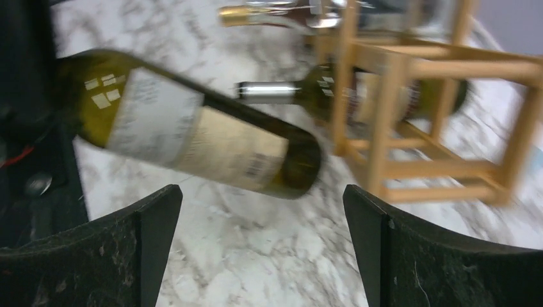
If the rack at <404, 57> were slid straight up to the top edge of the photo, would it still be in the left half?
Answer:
no
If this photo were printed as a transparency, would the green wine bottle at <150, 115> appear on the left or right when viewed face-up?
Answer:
left
